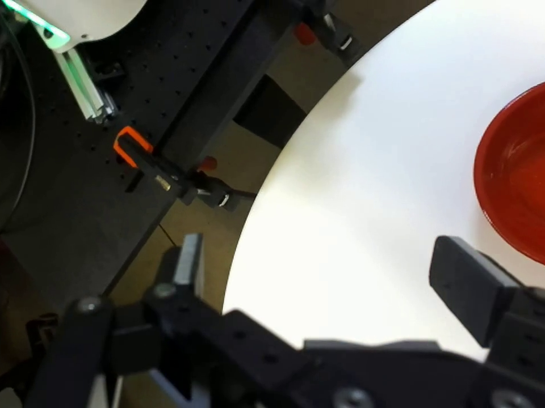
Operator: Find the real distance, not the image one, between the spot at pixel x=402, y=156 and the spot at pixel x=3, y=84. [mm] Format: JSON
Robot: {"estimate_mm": 460}
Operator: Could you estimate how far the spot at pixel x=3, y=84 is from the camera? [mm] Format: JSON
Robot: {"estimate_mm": 464}
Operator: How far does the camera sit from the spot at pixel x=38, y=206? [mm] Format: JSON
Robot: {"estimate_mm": 476}
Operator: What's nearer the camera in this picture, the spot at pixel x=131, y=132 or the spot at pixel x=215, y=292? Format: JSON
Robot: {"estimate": "spot at pixel x=131, y=132"}
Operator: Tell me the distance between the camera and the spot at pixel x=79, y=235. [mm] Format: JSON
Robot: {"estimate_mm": 453}
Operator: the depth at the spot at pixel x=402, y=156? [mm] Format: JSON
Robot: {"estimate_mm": 455}
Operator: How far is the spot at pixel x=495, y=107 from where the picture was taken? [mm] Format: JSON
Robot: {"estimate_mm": 427}
